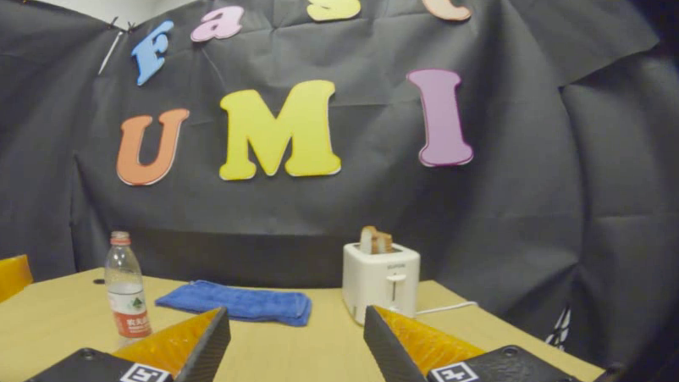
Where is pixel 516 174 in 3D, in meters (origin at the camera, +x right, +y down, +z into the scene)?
(0.491, -0.052, 0.626)

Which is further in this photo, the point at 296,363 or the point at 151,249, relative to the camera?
the point at 151,249

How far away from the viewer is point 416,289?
18.32 inches

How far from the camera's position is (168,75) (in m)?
0.82

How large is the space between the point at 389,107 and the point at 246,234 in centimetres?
55.1

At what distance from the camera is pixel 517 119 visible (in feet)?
2.06

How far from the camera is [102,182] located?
28.44 inches

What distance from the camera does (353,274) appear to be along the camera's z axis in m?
0.53

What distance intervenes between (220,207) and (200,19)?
0.95 meters

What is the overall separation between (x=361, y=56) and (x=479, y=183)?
0.54 metres

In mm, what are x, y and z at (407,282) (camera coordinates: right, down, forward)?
(128, 185, 454)

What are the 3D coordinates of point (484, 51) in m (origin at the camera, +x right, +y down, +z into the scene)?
(0.479, -0.487, 0.648)

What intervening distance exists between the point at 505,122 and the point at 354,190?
0.49 m

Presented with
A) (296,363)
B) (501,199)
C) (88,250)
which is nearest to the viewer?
(296,363)

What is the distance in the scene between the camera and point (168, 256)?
0.71m

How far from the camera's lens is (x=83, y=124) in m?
0.75

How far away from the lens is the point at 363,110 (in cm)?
70.4

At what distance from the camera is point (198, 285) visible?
1.975 ft

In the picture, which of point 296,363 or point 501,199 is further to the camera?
point 501,199

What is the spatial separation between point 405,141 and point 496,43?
541mm

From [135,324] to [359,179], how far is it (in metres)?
0.60

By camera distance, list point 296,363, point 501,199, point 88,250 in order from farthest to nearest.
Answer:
point 88,250
point 501,199
point 296,363

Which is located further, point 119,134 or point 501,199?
point 119,134
